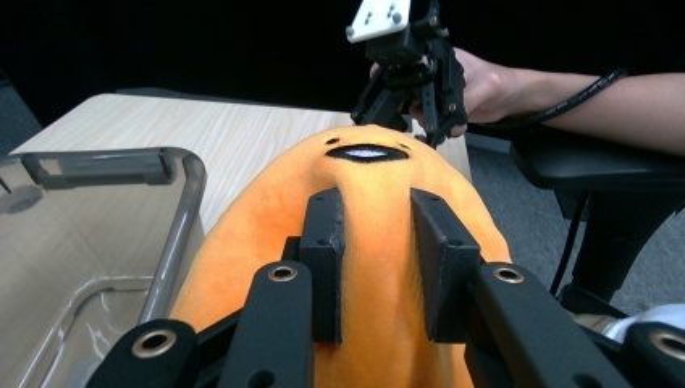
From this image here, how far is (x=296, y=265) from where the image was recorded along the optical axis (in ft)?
0.23

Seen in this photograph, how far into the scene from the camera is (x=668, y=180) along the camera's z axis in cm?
35.4

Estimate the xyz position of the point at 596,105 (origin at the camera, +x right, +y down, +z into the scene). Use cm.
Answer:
(26.1, -9.1, 35.7)

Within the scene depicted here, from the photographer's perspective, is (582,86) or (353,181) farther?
(582,86)

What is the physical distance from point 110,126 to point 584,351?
60.5 centimetres

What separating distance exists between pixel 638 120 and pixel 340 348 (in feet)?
1.37

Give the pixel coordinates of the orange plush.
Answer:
(364, 173)

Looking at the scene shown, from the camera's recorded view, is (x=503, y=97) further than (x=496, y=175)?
No

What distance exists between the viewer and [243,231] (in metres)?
0.10

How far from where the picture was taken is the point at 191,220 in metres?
0.20

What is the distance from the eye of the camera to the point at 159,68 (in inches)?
49.70

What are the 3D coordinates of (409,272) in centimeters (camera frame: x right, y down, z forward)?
(1.7, 1.9, 8.8)

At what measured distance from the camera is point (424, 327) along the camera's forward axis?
8.4 centimetres

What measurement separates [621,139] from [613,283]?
242mm

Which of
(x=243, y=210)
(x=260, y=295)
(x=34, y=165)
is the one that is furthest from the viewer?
(x=34, y=165)

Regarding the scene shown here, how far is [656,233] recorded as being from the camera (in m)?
1.25

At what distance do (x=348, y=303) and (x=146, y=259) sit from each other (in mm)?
298

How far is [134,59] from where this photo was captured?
1.29 m
